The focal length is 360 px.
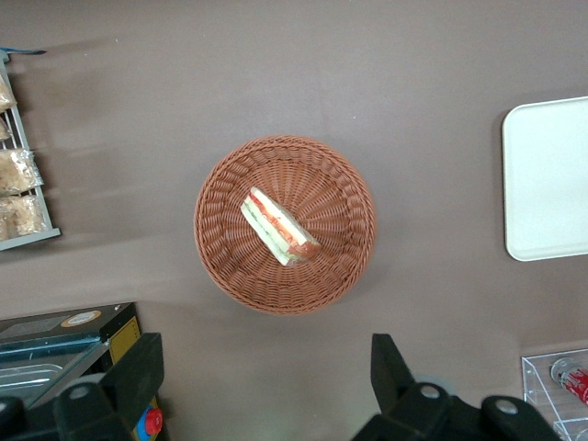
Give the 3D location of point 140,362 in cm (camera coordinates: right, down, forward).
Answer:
(-5.6, 4.9, 12.7)

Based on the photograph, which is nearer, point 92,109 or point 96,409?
point 96,409

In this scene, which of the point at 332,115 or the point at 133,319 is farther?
the point at 133,319

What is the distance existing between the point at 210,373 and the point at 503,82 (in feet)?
2.40

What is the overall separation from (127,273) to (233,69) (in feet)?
1.34

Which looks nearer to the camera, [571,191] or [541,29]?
[541,29]

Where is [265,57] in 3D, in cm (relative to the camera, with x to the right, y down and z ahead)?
(-5.0, -27.6, 58.3)

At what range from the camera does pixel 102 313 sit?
0.61 m

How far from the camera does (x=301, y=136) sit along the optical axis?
0.55 metres

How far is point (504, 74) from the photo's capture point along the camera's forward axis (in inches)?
22.77

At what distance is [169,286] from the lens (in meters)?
0.65

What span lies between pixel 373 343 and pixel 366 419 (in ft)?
2.13

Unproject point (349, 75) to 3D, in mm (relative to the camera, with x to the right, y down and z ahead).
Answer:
(87, -246, 585)

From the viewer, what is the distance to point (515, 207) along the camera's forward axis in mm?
611

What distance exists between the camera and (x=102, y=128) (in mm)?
608

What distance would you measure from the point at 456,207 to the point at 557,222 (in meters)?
0.18

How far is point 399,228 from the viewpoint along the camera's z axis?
625 mm

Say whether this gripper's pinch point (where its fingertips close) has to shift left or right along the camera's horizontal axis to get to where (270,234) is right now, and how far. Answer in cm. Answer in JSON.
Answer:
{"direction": "left", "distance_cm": 2.6}

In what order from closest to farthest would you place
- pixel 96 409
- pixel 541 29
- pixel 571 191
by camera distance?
pixel 96 409
pixel 541 29
pixel 571 191

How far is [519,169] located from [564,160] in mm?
75

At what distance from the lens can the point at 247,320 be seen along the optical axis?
0.66 metres

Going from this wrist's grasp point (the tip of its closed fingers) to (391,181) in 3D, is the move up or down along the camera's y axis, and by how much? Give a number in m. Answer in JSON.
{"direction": "up", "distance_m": 0.128}

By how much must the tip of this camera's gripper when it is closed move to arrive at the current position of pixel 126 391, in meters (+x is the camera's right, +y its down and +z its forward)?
(-0.044, 0.002, -0.047)

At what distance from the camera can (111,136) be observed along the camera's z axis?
61.0 centimetres

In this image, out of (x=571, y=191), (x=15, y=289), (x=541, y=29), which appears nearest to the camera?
(x=541, y=29)

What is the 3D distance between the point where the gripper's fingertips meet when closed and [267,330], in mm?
521

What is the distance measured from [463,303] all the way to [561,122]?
34.6cm
